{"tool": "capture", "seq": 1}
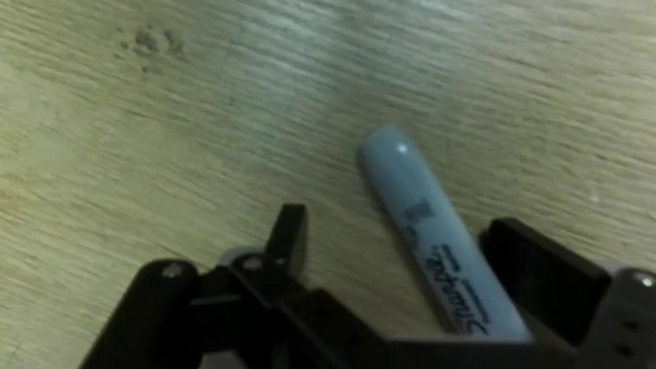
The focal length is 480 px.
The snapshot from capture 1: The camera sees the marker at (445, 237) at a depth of 0.149 m.
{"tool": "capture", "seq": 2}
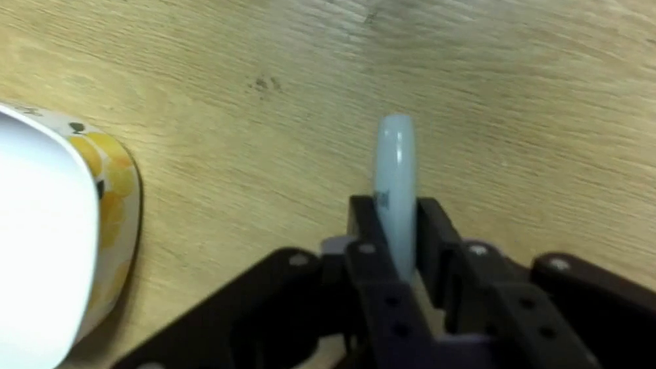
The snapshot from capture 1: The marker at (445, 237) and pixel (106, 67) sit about 0.128 m from each other.
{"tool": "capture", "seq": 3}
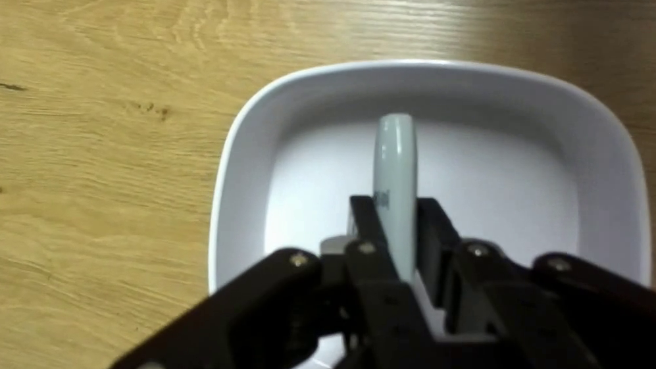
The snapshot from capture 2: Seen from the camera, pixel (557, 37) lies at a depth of 0.287 m.
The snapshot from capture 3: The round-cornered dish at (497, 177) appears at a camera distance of 0.251 m.
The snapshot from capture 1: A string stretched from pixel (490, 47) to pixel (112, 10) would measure 0.130 m.
